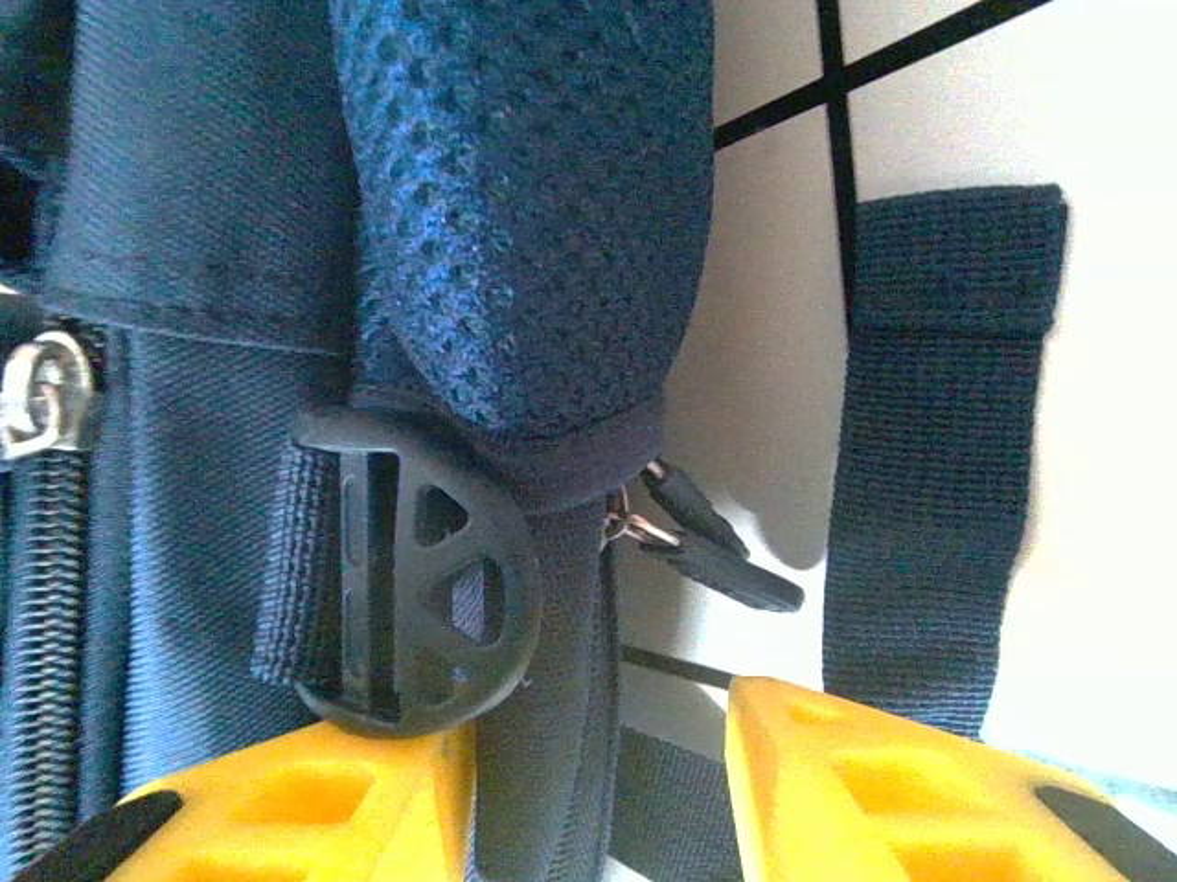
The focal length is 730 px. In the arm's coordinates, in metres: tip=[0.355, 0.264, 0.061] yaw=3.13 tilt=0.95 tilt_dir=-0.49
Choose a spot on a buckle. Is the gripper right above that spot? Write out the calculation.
Buckle: at (431, 528)
Spot straight below the gripper: (604, 716)
Offset right in the image ≈ 0.003 m
Offset up in the image ≈ 0.029 m
Image right, in the arm's axes = (cos(yaw), sin(yaw)) = (cos(3.13), sin(3.13)) = (-1.000, 0.012)
Image up, in the arm's axes = (-sin(yaw), cos(yaw)) = (-0.012, -1.000)
Move = offset right × image right + offset up × image up = 0.003 × (-1.000, 0.012) + 0.029 × (-0.012, -1.000) = (-0.003, -0.029) m
New position = tip + move = (0.355, 0.264) + (-0.003, -0.029) = (0.352, 0.235) m
Distance to move = √((-0.003)² + (-0.029)²) = 0.029 m
Lined up (within 0.02 m)? 0.029 ≥ 0.02, so no
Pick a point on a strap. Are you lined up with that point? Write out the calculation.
Strap: at (959, 267)
Spot straight below the gripper: (604, 716)
Offset right in the image ≈ 0.023 m
Offset up in the image ≈ 0.058 m
Image right, in the arm's axes = (cos(yaw), sin(yaw)) = (cos(3.13), sin(3.13)) = (-1.000, 0.012)
Image up, in the arm's axes = (-sin(yaw), cos(yaw)) = (-0.012, -1.000)
Move = offset right × image right + offset up × image up = 0.023 × (-1.000, 0.012) + 0.058 × (-0.012, -1.000) = (-0.024, -0.058) m
New position = tip + move = (0.355, 0.264) + (-0.024, -0.058) = (0.331, 0.206) m
Distance to move = √((-0.024)² + (-0.058)²) = 0.063 m
Lined up (within 0.02 m)? 0.063 ≥ 0.02, so no
